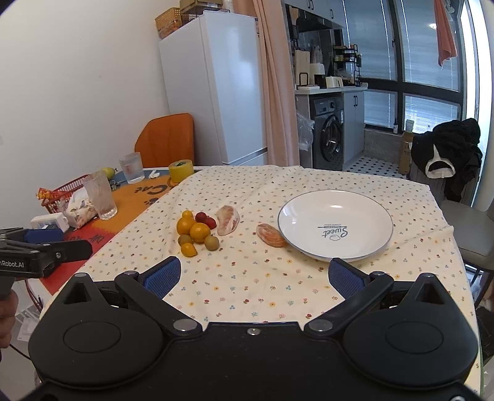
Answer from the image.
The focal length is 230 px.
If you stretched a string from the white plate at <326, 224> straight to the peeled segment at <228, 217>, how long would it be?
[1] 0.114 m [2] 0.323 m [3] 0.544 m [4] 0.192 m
[4]
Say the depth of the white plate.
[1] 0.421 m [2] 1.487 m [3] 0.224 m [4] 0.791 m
[1]
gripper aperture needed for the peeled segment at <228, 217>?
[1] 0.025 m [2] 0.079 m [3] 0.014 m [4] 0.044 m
[4]
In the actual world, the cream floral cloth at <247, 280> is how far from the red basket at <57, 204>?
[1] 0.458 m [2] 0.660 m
[2]
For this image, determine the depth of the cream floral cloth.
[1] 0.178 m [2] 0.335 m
[2]
